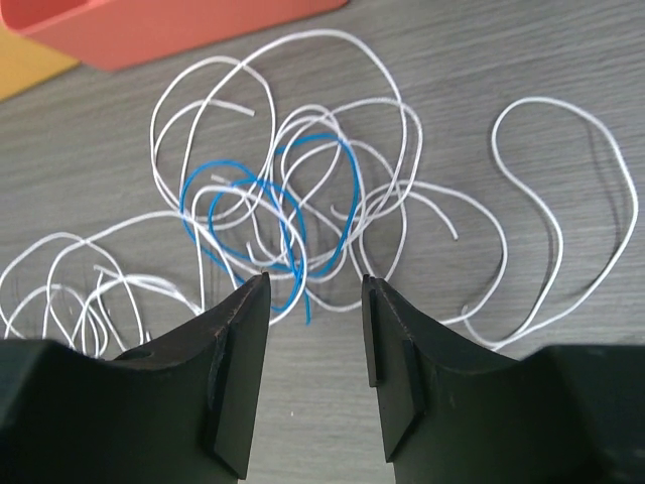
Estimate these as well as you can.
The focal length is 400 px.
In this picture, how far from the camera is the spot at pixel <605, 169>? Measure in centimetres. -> 18.0 cm
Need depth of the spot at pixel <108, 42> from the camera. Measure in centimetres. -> 21.9 cm
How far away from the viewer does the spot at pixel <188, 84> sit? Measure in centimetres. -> 24.2 cm
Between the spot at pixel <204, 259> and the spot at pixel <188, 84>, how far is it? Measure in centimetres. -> 10.9 cm
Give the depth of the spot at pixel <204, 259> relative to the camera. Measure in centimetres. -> 24.3 cm
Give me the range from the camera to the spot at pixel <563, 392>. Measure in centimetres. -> 3.4 cm
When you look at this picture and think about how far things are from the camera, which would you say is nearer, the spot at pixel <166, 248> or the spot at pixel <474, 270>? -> the spot at pixel <474, 270>
